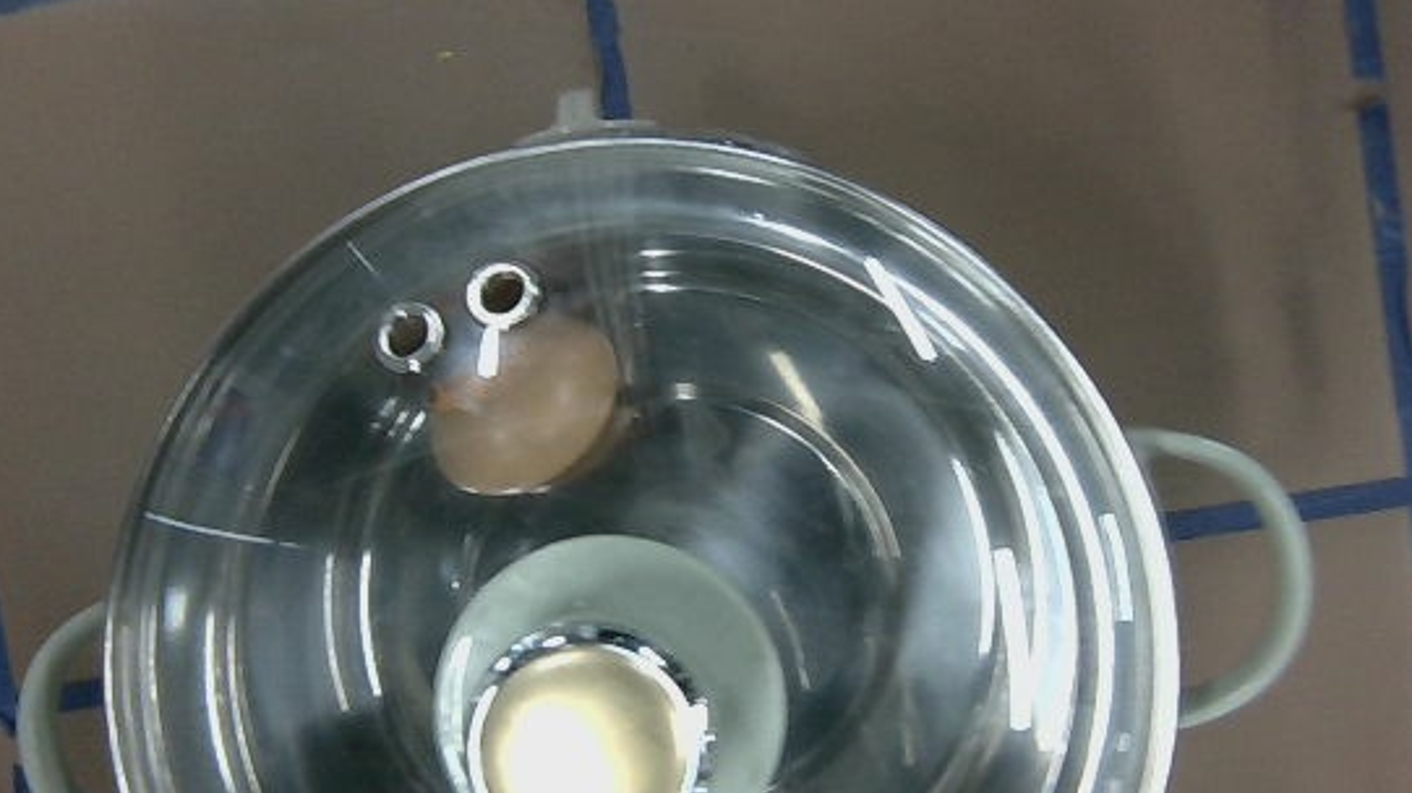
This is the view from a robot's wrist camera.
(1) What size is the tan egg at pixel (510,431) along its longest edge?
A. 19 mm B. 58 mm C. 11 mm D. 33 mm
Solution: B.
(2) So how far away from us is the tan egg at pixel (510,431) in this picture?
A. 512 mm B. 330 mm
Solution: B.
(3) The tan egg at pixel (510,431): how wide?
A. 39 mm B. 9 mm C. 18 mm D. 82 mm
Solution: A.
